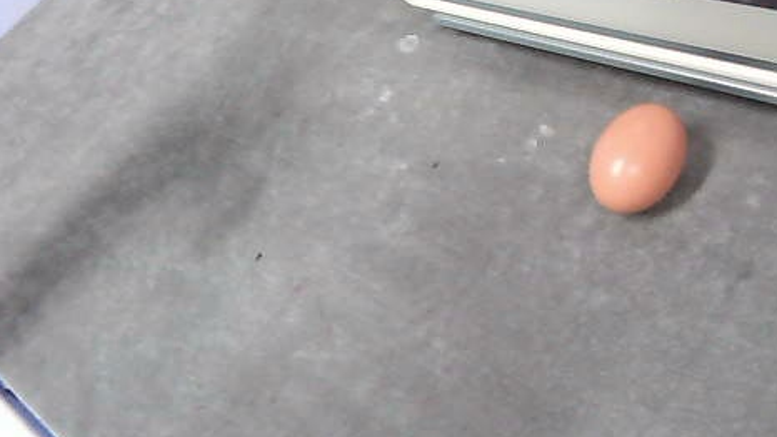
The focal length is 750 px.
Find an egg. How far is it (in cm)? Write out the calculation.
Position in the image: (637, 154)
Edge pixels: (605, 207), (670, 110)
Span in the image = √((670 − 605)² + (207 − 110)²) = 117 px
Real span ≈ 5.6 cm
Distance from the camera = focal length × real span ÷ span in the image = 750 × 5.6 ÷ 117 = 35.9 cm
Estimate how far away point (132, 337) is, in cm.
46.2
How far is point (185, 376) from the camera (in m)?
0.432
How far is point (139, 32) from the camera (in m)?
0.652
